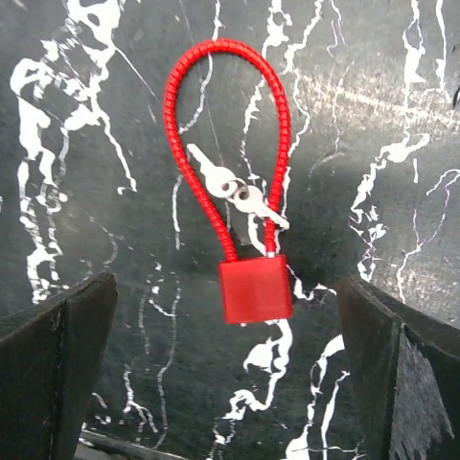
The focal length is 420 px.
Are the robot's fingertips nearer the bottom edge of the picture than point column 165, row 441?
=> no
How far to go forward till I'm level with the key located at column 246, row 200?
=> 7 cm
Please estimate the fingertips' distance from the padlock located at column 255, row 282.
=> 5 cm
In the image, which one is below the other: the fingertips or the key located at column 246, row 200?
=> the fingertips
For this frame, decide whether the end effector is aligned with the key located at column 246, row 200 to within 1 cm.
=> no
